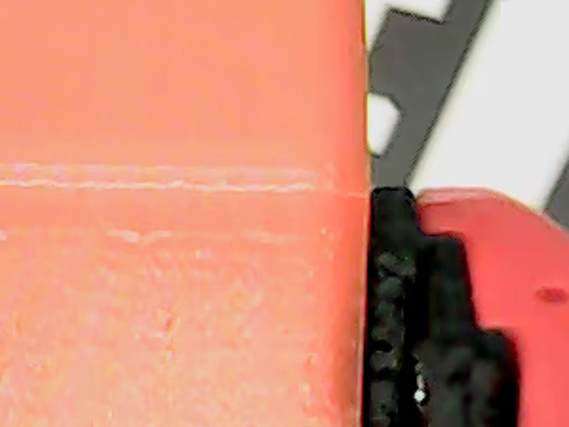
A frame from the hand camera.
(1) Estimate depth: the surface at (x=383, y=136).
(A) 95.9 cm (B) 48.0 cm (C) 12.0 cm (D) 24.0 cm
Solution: (C)
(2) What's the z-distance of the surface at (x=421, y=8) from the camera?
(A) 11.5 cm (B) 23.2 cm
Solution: (A)
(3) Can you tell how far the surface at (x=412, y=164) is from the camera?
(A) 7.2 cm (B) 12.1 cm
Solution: (B)
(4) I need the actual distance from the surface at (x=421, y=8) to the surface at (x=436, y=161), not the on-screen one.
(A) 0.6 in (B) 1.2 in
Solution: (A)
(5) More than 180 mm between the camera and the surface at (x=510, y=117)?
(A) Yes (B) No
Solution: (B)
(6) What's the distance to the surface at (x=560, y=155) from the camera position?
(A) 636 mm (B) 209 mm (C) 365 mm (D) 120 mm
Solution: (D)
